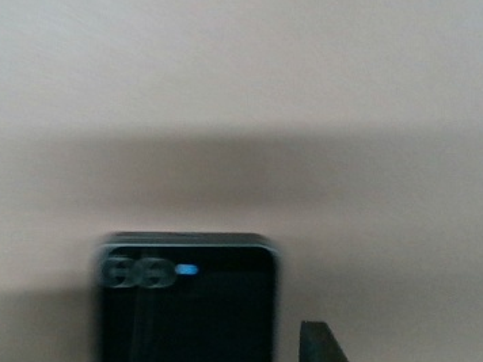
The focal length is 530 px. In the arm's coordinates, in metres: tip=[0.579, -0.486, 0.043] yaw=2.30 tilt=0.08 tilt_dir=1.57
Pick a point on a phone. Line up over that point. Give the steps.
Phone: at (185, 300)
Spot straight below the gripper: (146, 290)
Error right in the image ≈ 0.014 m
Error up in the image ≈ -0.003 m
Image right, in the arm's axes = (cos(yaw), sin(yaw)) = (cos(2.30), sin(2.30)) = (-0.666, 0.746)
Image up, in the arm's axes = (-sin(yaw), cos(yaw)) = (-0.746, -0.666)
Move = error right × image right + error up × image up = 0.014 × (-0.666, 0.746) + (-0.003) × (-0.746, -0.666) = (-0.007, 0.012) m
Goal = tip + move = (0.579, -0.486) + (-0.007, 0.012) = (0.572, -0.474) m
Distance to move = √((-0.007)² + 0.012²) = 0.014 m
Lined up before the move (within 0.02 m)? 0.014 < 0.02, so yes
